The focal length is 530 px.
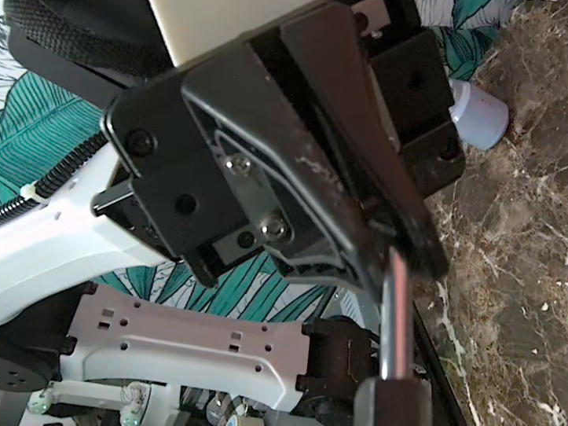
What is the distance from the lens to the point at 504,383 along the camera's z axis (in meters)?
0.454

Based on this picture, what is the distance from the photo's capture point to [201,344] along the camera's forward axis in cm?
48.0

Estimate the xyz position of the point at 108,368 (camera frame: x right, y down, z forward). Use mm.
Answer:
(-134, 115, 468)

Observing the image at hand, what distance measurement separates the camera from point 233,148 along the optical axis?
0.481 feet

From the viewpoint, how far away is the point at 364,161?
4.12 inches

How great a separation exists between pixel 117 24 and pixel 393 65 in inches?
4.38

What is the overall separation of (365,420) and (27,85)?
27.68 inches

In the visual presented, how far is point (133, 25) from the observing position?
0.216 metres

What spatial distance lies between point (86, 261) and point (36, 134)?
43.1cm

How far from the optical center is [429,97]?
0.555 ft

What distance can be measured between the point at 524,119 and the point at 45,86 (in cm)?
56.4

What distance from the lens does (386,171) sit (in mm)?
101

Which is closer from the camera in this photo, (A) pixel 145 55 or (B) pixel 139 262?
(A) pixel 145 55

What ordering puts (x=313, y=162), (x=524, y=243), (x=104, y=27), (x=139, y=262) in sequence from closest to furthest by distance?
(x=313, y=162) → (x=104, y=27) → (x=139, y=262) → (x=524, y=243)

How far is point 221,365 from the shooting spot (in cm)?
47.8

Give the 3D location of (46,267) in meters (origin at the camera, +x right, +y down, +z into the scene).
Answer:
(-0.140, 0.030, 0.362)

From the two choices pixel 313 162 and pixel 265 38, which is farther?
pixel 265 38

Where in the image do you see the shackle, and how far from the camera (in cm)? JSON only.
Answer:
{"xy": [395, 320], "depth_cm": 8.9}
